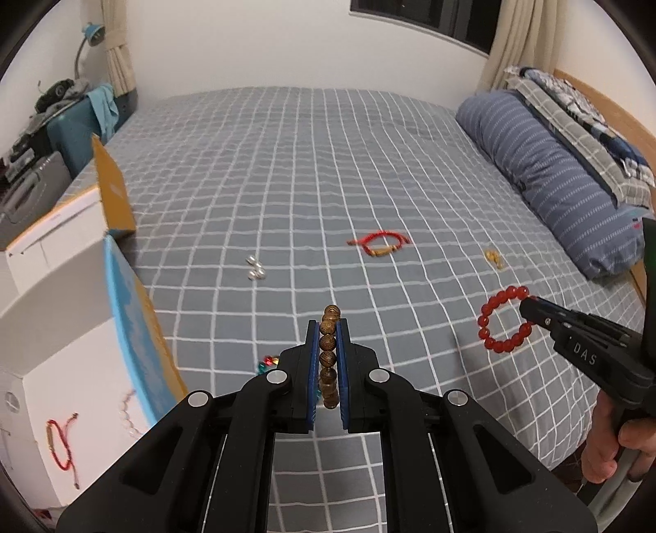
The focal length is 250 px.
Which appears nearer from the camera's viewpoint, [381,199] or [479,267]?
[479,267]

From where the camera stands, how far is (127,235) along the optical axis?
0.352 meters

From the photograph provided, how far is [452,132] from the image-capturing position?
81.4 centimetres

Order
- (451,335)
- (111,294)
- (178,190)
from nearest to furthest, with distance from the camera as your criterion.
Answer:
(111,294) → (451,335) → (178,190)

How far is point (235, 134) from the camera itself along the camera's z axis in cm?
64.0

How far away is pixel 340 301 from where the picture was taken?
312 millimetres

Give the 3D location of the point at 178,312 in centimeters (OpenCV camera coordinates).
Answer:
(-18.5, 5.3, 27.3)

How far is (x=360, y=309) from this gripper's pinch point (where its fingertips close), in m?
0.181

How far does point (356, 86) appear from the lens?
2.911 feet

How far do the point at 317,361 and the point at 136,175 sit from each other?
69.3cm

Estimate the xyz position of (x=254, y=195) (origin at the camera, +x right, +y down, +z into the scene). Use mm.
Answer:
(-134, -138, 445)

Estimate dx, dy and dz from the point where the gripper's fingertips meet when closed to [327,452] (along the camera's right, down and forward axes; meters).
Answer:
(0.002, 0.146, 0.071)

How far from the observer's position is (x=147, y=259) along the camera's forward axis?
0.319 m

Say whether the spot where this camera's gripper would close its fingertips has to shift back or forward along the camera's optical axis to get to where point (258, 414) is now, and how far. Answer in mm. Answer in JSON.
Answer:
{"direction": "back", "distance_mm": 74}

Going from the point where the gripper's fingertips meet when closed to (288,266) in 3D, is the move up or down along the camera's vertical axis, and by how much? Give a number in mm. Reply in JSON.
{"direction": "up", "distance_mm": 39}

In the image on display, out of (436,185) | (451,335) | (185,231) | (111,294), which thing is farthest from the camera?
(436,185)

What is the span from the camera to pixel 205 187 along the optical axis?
0.459 m

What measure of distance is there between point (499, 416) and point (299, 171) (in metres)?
0.568

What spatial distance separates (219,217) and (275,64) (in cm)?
85.4

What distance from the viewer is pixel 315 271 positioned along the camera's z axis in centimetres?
34.1

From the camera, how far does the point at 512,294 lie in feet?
0.619

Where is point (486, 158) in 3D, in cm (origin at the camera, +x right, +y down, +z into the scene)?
(61.4, -42.5, 75.8)

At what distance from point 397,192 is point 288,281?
329 mm

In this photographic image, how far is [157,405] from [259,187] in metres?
0.426

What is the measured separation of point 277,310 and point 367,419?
0.242 m

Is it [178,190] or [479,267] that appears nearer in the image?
[479,267]

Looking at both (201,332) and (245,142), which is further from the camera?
(245,142)
